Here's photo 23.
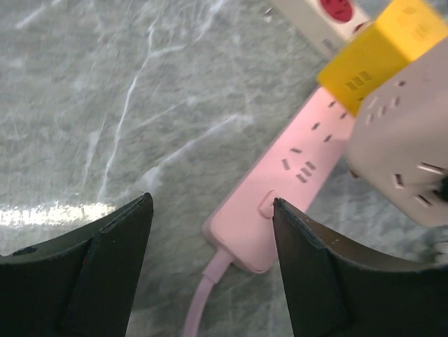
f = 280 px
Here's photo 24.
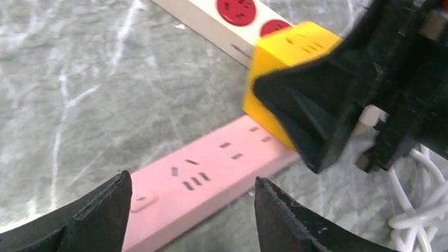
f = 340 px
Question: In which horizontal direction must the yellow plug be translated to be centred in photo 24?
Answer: left

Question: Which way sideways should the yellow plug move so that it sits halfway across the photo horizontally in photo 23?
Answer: left

